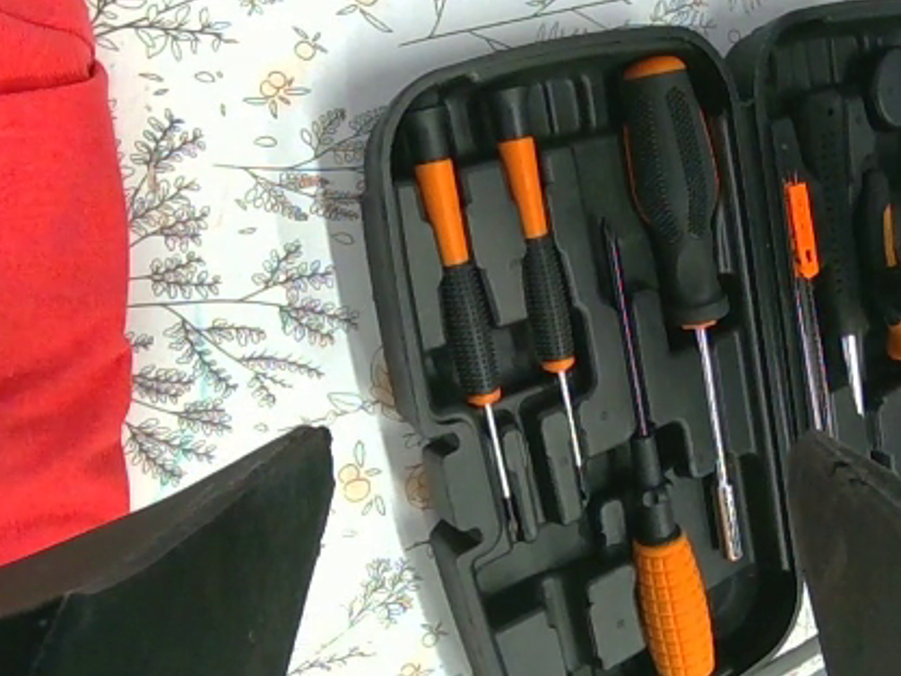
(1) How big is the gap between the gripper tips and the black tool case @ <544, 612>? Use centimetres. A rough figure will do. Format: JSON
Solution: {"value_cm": 17}
